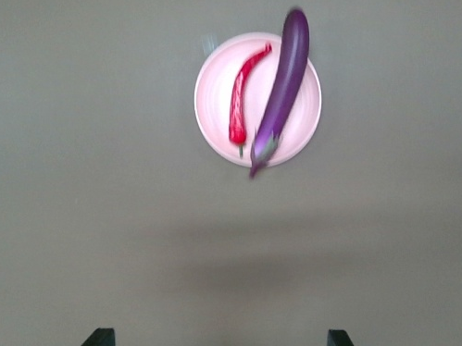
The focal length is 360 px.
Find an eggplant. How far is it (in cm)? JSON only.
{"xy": [293, 63], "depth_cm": 49.2}
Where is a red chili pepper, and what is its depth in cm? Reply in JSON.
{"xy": [237, 130], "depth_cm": 56.9}
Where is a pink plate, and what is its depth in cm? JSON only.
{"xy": [218, 72], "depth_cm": 56.5}
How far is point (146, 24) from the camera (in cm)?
56.1
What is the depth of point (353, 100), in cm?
57.5
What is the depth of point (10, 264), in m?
0.651
